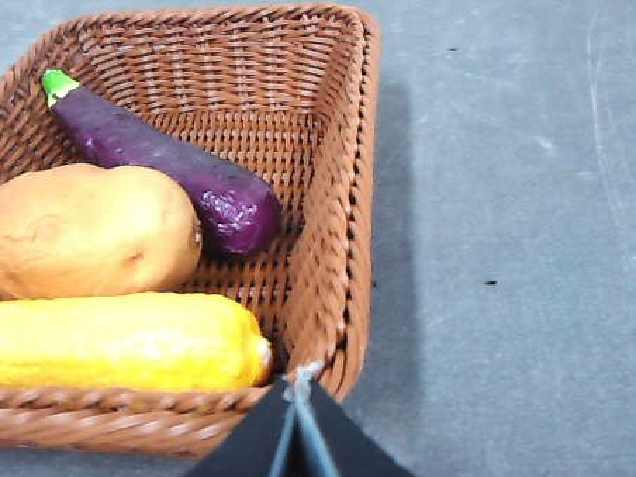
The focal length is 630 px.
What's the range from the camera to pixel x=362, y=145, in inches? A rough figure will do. 10 inches
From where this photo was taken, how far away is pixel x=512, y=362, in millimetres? 253 millimetres
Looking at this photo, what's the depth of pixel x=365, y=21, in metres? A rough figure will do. 0.35 metres
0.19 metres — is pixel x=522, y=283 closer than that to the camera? no
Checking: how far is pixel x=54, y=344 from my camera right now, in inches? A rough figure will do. 8 inches
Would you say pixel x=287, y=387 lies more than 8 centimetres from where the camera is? yes
